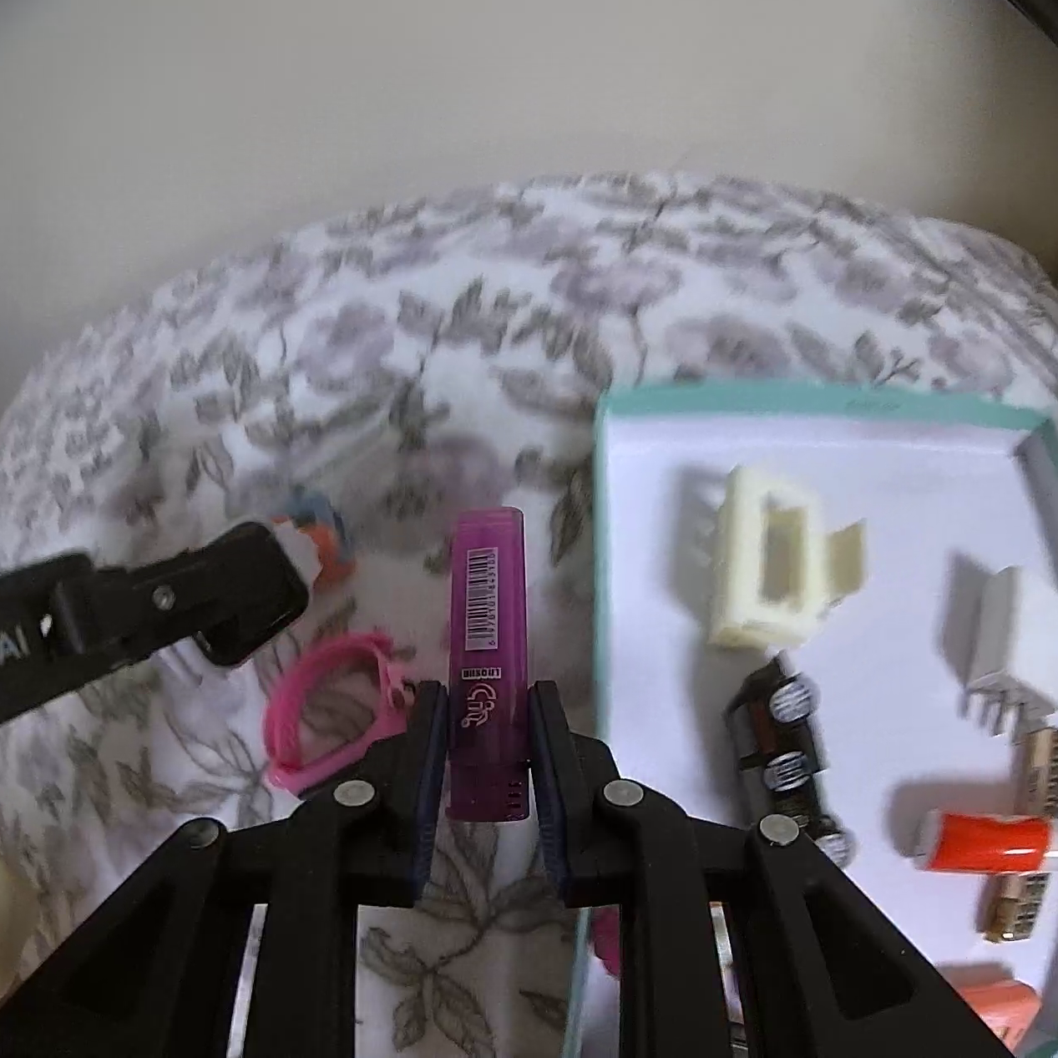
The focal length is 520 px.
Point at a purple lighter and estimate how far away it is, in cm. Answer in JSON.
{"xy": [487, 658], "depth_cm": 12.1}
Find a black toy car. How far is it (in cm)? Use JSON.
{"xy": [782, 741], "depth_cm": 11.3}
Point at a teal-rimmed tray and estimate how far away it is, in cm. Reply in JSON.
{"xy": [807, 399], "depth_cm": 16.0}
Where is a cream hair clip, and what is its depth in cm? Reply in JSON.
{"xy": [765, 579], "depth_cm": 13.7}
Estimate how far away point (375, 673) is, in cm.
18.8
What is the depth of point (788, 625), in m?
0.129
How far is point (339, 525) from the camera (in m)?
0.213
